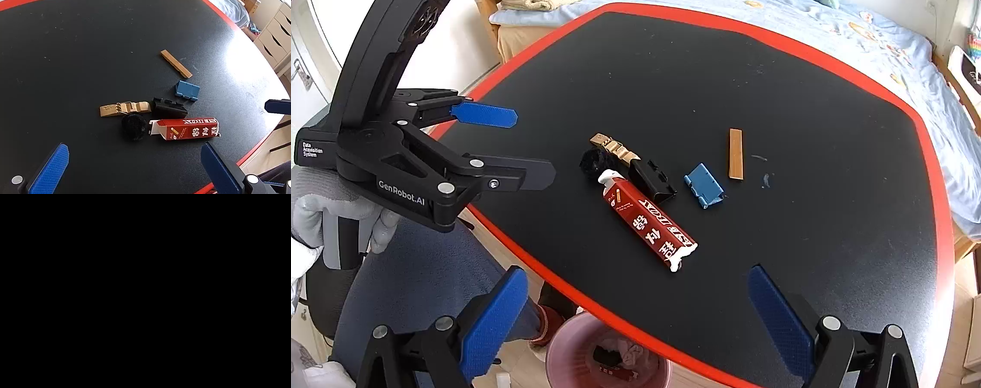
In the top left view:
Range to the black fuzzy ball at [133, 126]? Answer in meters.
That's 0.163 m.
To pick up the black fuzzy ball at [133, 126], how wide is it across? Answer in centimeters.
I'd put it at 2.7 cm.
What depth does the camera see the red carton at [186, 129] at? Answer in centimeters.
Around 17.5 cm.
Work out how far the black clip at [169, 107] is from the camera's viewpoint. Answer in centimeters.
18.5 cm from the camera.
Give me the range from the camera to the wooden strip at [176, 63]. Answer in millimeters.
Looks like 241 mm.
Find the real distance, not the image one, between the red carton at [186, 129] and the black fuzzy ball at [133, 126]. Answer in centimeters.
Somewhere around 6.0 cm.
